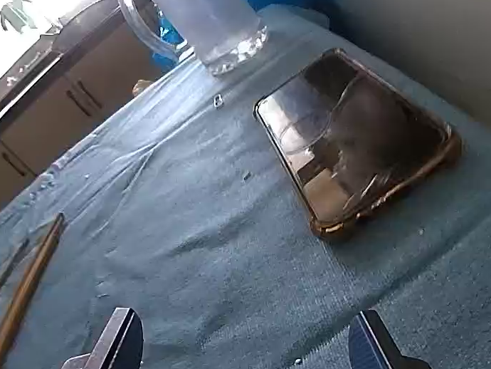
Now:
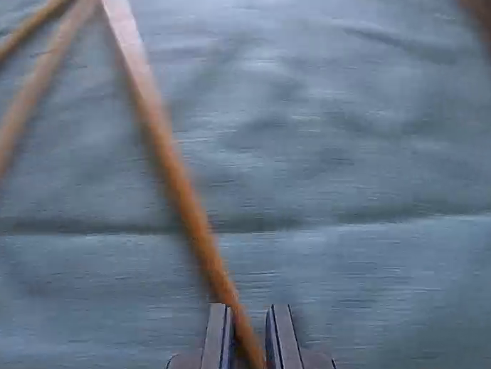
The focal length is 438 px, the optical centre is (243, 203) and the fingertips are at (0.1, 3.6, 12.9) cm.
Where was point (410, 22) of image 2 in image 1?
[219, 205]
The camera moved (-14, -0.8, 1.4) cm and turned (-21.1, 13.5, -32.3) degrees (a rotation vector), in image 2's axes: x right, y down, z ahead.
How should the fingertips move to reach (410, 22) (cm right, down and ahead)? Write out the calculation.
Match in image 1: (219, 205)
Lens distortion: too large to triangulate
Depth ≈ 22.3 cm
Right of the camera ≈ 9.6 cm
Down from the camera ≈ -10.4 cm
Offset = (right, down, depth) - fingertips = (9.6, -10.4, 22.3) - (0.1, 3.6, 12.9) = (9.5, -14.0, 9.4) cm
Would the fingertips close on that exact spot? no
